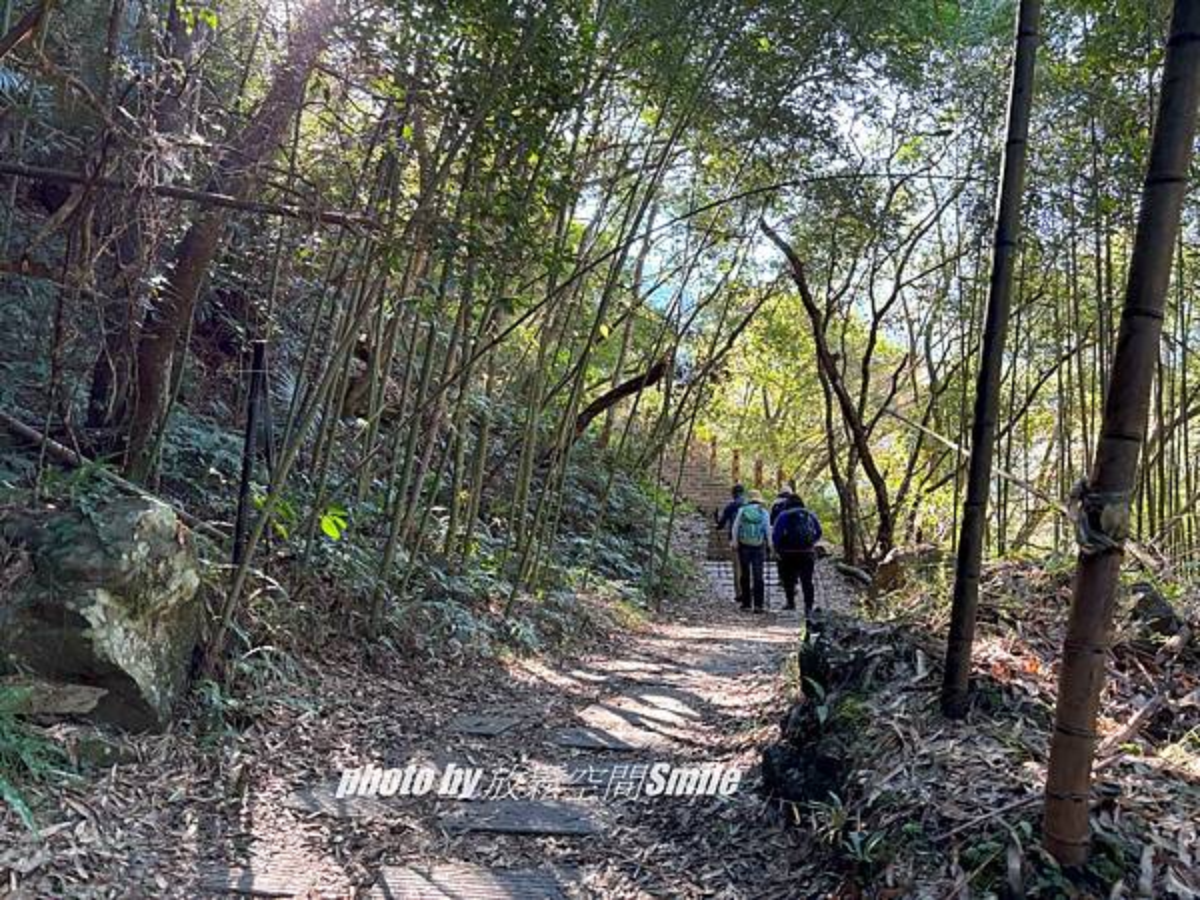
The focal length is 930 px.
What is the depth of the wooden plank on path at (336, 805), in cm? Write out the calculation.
Edges: (286, 797), (392, 810)
Physical size: about 33.4 cm
Size in pixels = sqrt((392 - 286)^2 + (810 - 797)^2) = 107 px
Distance = focal length * physical size / size in pixels = 930 * 33.4 / 107 = 290.3 cm
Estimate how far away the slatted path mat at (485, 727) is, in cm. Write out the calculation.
Edges: (452, 724), (517, 724)
Physical size: about 27.1 cm
Size in pixels = 517 - 452 = 65 px
Distance = focal length * physical size / size in pixels = 930 * 27.1 / 65 = 387.7 cm
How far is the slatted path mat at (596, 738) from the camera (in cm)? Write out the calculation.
Edges: (554, 738), (638, 747)
Physical size: about 33.4 cm
Size in pixels = sqrt((638 - 554)^2 + (747 - 738)^2) = 84 px
Distance = focal length * physical size / size in pixels = 930 * 33.4 / 84 = 369.8 cm
